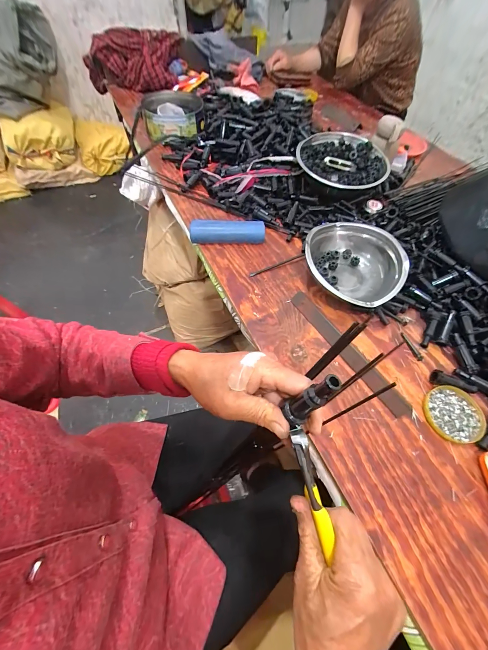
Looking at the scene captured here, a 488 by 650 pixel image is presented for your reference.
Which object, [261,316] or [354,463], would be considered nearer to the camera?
[354,463]

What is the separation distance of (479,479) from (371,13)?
167.6 cm

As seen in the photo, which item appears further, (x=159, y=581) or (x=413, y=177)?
(x=413, y=177)

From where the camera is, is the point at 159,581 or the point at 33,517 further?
the point at 159,581

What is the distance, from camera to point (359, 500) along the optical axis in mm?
342

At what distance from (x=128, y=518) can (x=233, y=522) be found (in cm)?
25.5

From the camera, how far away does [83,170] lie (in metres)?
2.01

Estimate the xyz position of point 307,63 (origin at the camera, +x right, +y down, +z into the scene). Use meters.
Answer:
(0.306, -1.254, 1.291)

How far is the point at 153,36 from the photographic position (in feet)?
3.39

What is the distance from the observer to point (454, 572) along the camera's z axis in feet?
0.99

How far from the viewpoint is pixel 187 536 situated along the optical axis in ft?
1.33

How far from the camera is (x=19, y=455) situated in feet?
0.62

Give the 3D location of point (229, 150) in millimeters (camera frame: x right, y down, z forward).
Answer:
(-40, -494, 769)

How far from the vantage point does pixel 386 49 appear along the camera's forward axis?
1117 millimetres

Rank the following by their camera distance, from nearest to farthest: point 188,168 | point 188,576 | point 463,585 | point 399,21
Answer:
point 463,585, point 188,576, point 188,168, point 399,21

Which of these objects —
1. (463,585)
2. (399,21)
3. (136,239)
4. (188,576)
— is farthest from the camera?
(136,239)

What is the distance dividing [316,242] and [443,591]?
55.5 centimetres

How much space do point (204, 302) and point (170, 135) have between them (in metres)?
0.54

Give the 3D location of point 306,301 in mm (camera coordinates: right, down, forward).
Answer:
(120, -43, 504)

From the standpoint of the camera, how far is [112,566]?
23.9 cm

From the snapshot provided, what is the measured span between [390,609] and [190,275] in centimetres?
91.3

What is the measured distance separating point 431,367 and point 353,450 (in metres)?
0.21

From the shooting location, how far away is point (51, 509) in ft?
0.65
